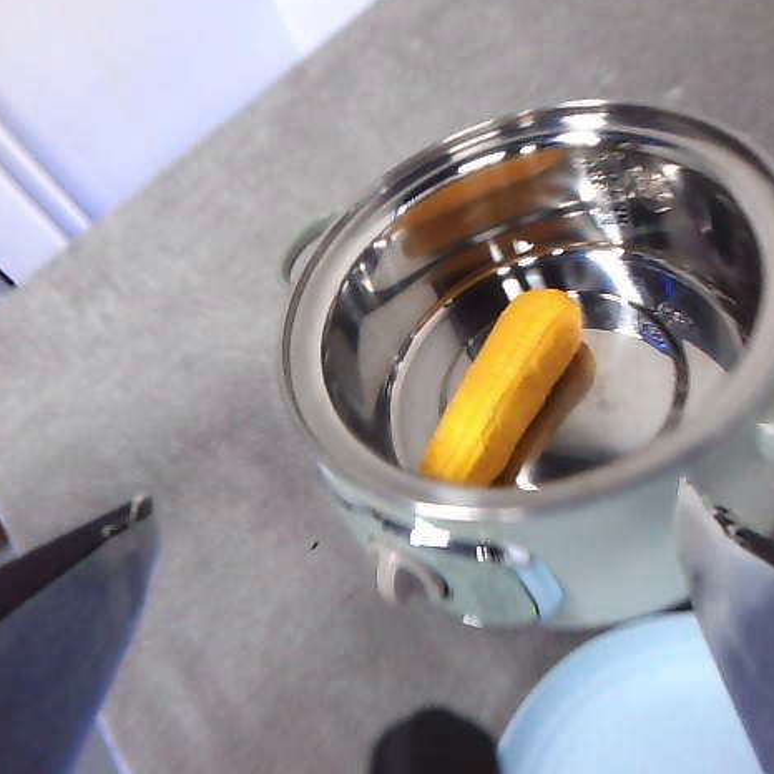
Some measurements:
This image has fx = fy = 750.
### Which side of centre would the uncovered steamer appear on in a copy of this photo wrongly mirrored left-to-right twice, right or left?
right

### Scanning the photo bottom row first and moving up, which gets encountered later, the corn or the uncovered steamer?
the corn

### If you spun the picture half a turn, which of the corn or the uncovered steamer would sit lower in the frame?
the corn

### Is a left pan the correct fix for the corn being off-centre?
no

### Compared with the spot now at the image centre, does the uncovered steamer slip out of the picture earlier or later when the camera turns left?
earlier

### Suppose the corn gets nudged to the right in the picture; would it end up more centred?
no

